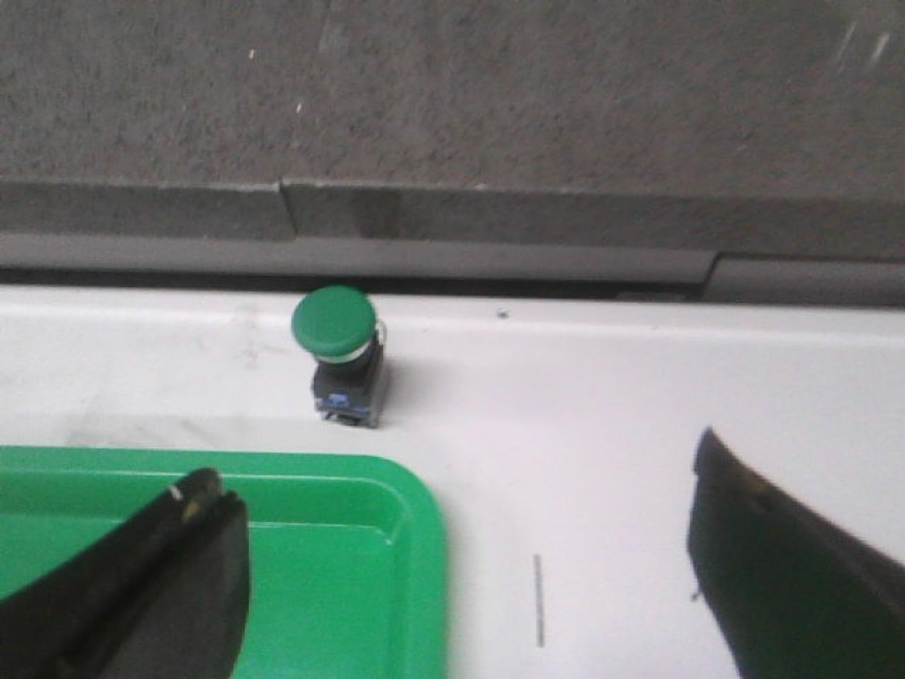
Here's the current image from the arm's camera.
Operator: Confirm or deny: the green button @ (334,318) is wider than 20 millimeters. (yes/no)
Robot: Yes
